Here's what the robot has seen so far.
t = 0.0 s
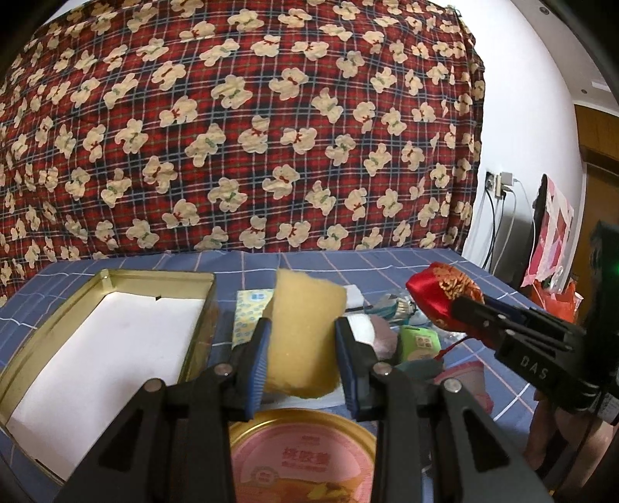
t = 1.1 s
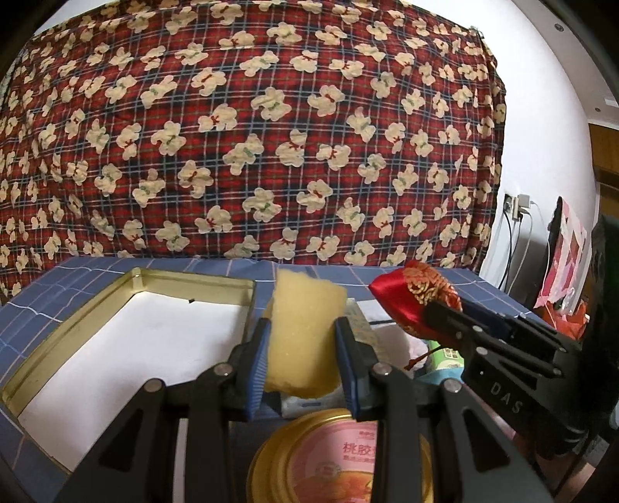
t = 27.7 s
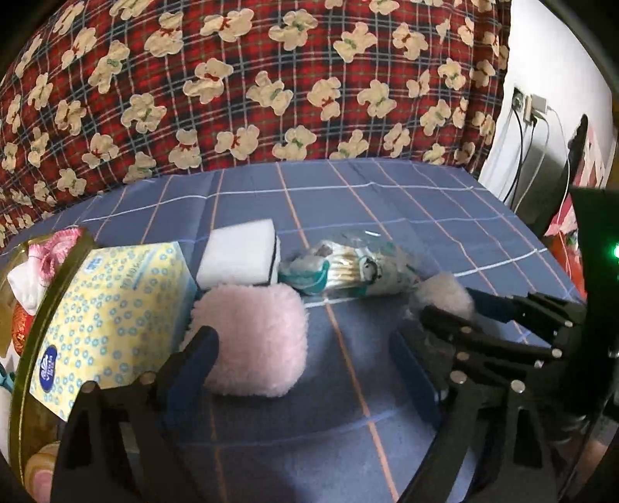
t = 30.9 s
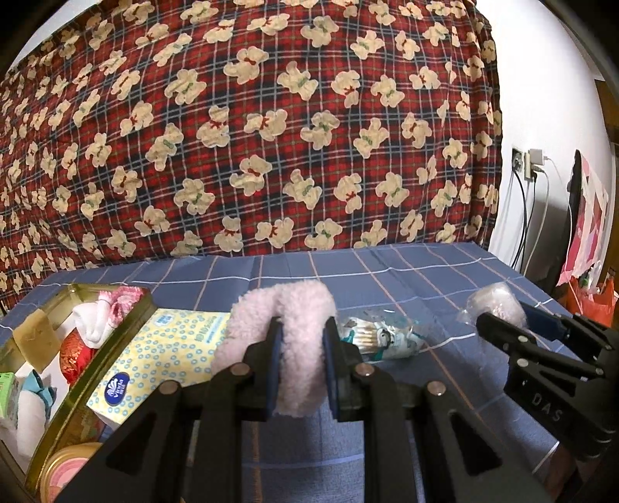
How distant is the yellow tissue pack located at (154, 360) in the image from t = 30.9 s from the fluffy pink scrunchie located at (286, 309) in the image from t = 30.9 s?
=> I get 0.113 m.
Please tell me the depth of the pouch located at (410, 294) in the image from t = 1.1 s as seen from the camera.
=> About 0.158 m from the camera.
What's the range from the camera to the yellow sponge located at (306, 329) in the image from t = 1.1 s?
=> It's about 0.113 m away.
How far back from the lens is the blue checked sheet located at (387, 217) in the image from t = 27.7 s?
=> About 0.266 m from the camera.
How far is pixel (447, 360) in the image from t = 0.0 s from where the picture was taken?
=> 0.232 m from the camera.
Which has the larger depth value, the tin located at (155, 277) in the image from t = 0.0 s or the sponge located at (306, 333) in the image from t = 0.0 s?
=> The tin is more distant.
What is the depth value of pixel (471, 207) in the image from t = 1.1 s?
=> I'd estimate 0.587 m.
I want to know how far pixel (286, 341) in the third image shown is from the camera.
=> The camera is 0.122 m from pixel (286, 341) in the third image shown.
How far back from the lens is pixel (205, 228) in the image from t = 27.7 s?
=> About 0.238 m from the camera.
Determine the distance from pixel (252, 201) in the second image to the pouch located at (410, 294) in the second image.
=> I get 0.375 m.
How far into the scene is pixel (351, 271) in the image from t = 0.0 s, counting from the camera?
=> Estimated at 0.461 m.
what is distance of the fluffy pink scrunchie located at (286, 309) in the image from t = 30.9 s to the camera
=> That's 0.115 m.
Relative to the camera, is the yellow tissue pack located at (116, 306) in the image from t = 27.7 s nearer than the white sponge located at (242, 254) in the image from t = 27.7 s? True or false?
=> True
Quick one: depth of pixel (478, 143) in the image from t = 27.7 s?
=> 0.383 m from the camera.
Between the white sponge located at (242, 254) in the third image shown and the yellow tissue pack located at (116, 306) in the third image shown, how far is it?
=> My estimate is 0.091 m.
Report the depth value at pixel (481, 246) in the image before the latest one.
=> It's roughly 0.240 m from the lens.
